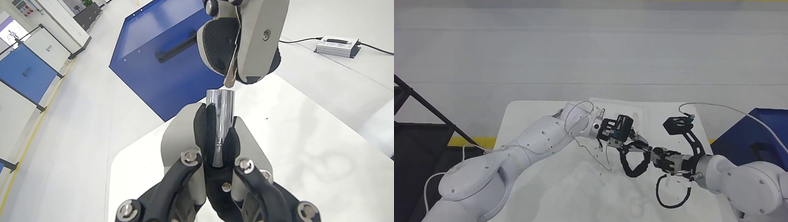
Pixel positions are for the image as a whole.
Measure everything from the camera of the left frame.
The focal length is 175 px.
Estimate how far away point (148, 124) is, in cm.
164.7
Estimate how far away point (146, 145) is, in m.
0.557
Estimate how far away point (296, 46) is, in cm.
151.2
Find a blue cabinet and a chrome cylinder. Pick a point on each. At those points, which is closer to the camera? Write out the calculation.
Blue cabinet: at (156, 60), depth ≈ 52.5 cm
Chrome cylinder: at (220, 114), depth ≈ 10.9 cm
Comparison: 10.9 < 52.5
Closer: chrome cylinder
